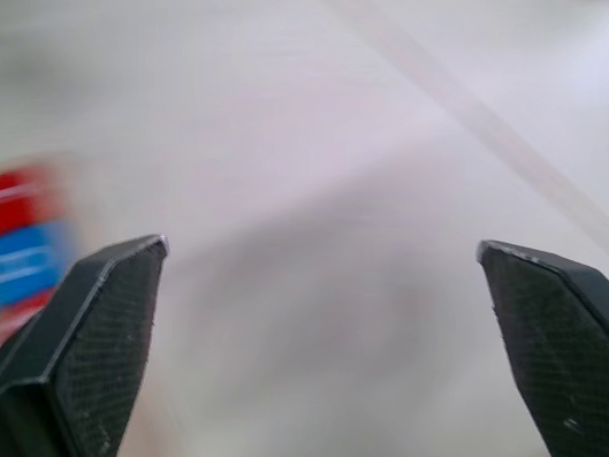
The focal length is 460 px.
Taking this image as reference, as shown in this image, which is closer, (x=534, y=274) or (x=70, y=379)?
(x=70, y=379)

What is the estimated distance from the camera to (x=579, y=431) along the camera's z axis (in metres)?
0.07

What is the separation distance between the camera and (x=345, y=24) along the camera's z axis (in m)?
0.28

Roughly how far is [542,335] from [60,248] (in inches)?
7.03

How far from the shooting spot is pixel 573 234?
0.21m

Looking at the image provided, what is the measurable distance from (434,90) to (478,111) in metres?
0.03

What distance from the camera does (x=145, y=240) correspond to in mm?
94

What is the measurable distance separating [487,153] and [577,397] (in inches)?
7.20

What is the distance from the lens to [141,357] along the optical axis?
85 mm

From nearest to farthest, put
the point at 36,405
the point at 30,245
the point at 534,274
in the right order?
the point at 36,405, the point at 534,274, the point at 30,245

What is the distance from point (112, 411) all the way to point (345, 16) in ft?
0.92

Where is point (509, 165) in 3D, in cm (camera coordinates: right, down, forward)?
(10.2, -3.2, 23.1)

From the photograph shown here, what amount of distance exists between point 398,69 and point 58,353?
9.84 inches

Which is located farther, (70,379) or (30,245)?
(30,245)

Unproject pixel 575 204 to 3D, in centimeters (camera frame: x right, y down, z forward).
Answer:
(12.8, -1.2, 22.0)

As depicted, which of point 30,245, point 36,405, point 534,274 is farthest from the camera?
point 30,245

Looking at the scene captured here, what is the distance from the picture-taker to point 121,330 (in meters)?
0.07

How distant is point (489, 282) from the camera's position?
101 mm

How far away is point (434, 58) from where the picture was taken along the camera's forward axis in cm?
27.1

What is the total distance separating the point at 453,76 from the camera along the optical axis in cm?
26.4

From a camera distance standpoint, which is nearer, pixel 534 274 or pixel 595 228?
pixel 534 274

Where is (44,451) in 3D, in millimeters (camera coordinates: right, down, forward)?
(-34, 29, 57)
